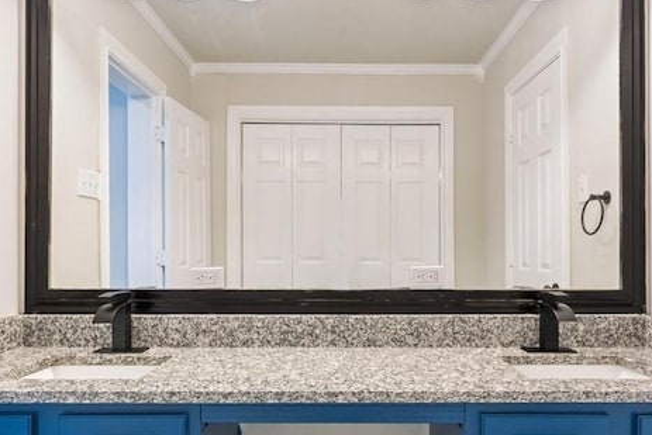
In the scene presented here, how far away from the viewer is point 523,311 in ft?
5.61

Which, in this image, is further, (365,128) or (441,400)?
(365,128)

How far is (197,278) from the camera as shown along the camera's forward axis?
176 cm

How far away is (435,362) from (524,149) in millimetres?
824

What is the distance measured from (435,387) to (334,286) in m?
0.60

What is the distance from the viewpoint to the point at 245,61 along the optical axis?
5.94ft

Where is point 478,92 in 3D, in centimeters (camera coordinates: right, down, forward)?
(54, -44, 179)

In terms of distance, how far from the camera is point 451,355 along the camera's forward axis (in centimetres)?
157

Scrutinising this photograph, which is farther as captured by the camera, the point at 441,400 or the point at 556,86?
the point at 556,86

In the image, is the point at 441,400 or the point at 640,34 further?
the point at 640,34

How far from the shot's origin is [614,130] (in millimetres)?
1723

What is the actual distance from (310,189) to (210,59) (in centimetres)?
59

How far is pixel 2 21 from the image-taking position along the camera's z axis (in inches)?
65.2

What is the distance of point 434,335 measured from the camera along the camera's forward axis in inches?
66.6

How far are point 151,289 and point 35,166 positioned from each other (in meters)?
0.57

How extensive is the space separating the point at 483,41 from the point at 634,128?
23.2 inches

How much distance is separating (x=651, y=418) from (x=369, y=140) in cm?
115

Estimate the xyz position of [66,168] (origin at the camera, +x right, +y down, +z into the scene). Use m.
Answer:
(-0.90, -0.17, 1.78)

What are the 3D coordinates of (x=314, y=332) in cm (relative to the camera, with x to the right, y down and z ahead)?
(-4, 39, 170)

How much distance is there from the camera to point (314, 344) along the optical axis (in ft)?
5.56

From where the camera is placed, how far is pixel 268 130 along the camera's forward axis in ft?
5.95
